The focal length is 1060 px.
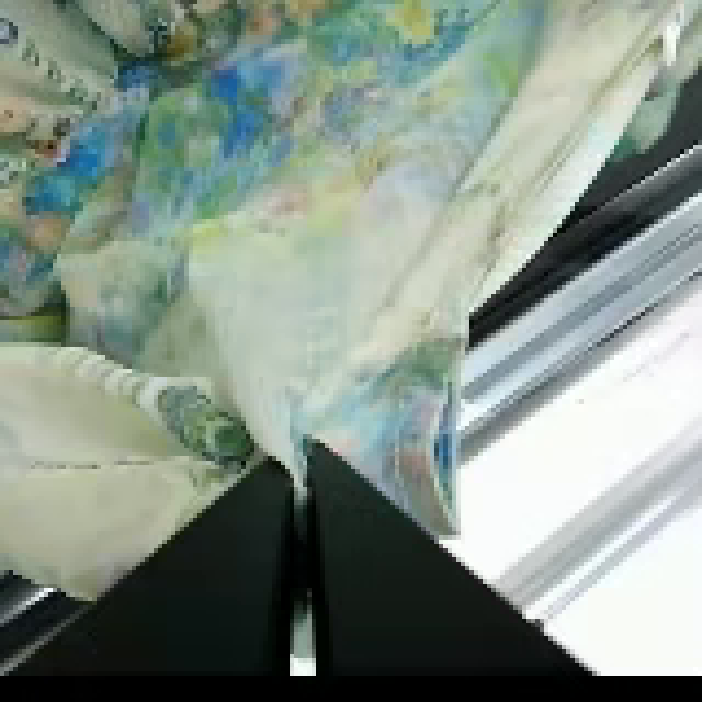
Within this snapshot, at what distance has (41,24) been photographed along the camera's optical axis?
0.36m

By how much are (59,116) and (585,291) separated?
0.904ft

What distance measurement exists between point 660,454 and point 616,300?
0.275 feet

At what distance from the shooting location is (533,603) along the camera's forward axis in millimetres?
519

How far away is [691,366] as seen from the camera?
1.834ft

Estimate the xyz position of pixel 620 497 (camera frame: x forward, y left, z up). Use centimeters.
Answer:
(54.1, -13.5, -7.4)

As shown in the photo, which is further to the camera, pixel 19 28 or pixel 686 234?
pixel 686 234

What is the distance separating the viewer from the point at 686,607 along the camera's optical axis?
565 mm

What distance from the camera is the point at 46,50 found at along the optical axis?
14.38 inches

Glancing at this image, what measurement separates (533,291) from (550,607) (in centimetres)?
15.3

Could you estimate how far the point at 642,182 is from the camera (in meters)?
0.54

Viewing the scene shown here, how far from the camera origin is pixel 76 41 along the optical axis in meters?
0.37

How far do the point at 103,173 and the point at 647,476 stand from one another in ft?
1.06

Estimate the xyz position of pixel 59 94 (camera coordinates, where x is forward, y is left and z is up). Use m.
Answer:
(0.368, 0.104, 0.092)

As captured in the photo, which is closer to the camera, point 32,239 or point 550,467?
point 32,239

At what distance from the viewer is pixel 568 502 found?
527mm

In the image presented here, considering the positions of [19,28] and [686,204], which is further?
[686,204]

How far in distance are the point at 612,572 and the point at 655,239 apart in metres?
0.17

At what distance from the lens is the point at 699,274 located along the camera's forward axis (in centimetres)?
55.9

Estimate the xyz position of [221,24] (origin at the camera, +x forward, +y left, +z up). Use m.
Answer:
(0.367, 0.045, 0.115)

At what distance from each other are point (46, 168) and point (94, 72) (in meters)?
0.04
